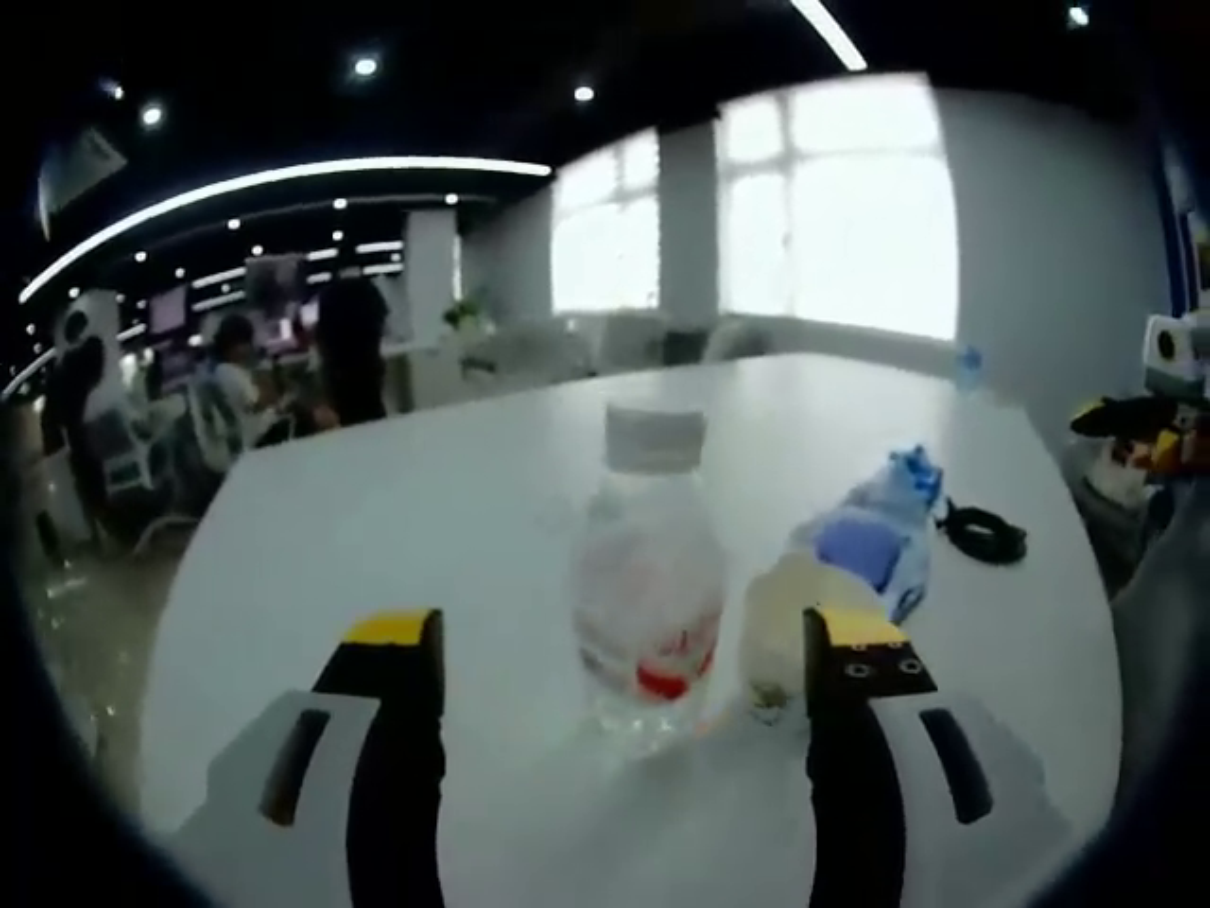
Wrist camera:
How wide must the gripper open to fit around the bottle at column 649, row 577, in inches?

approx. 2.1 inches

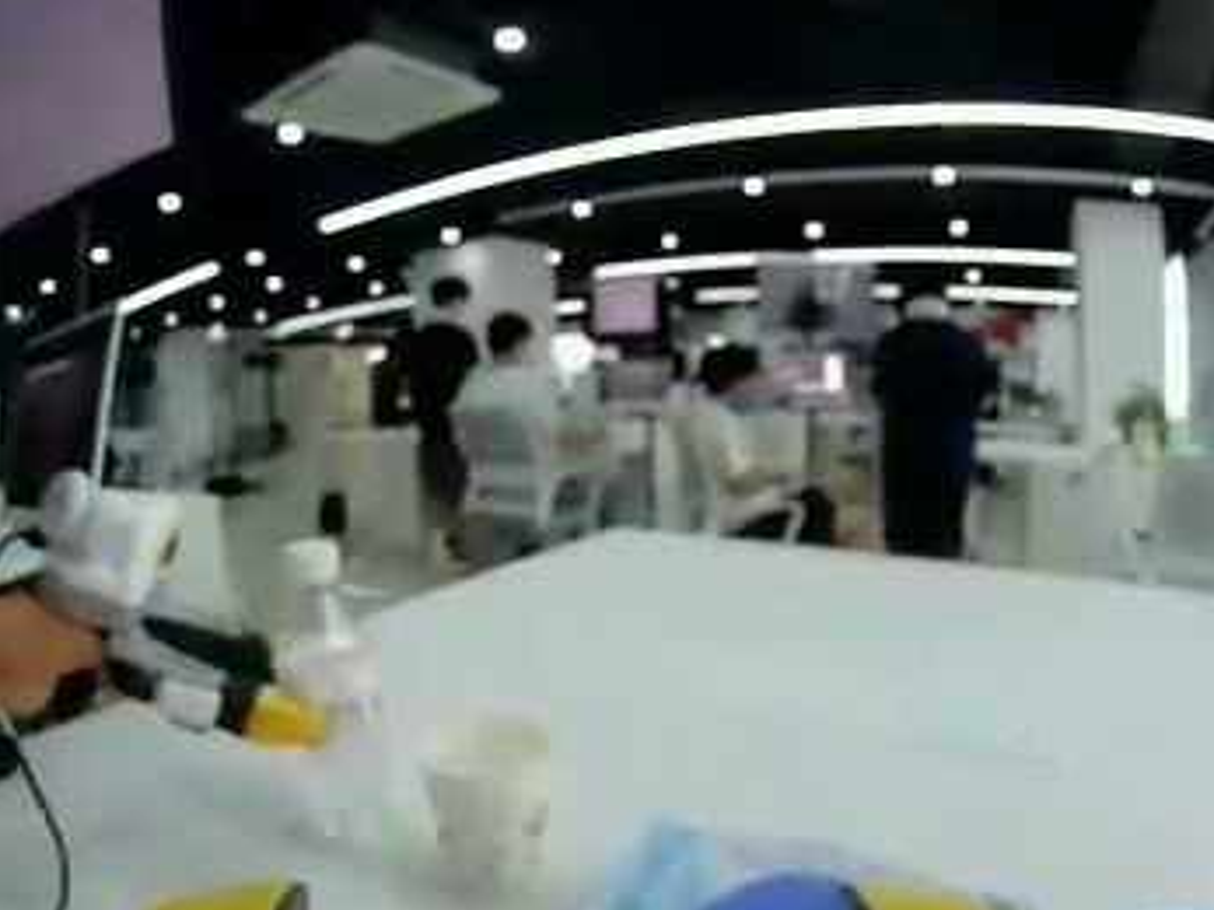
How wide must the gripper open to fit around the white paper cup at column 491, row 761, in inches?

approx. 2.2 inches

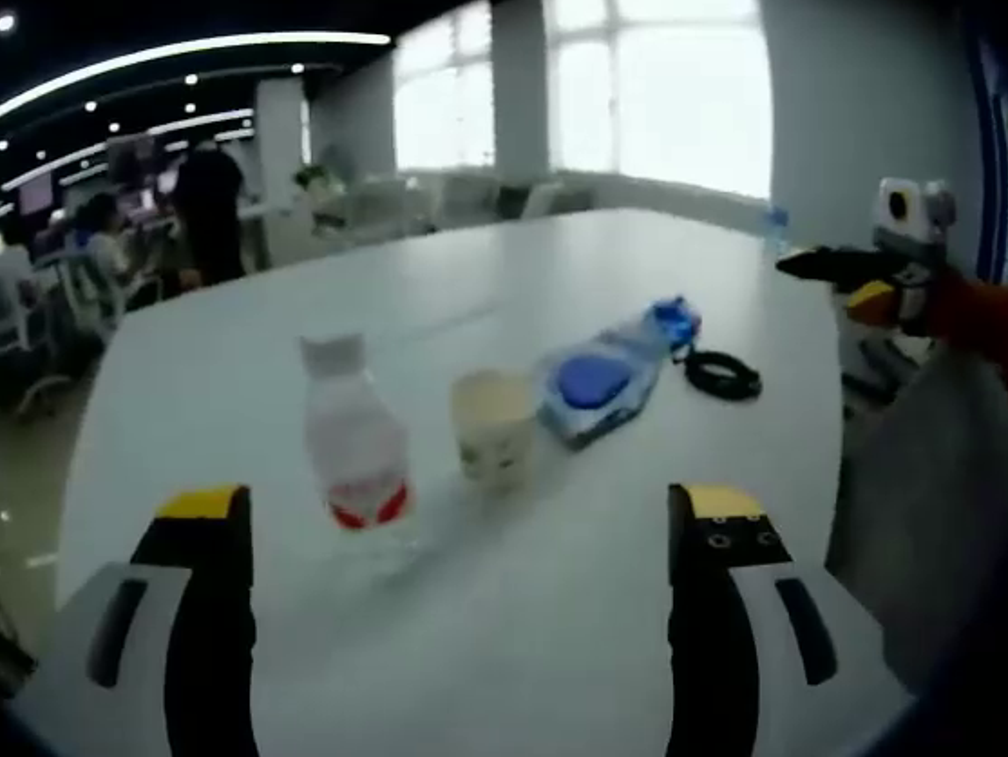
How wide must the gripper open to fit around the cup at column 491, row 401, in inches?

approx. 2.2 inches

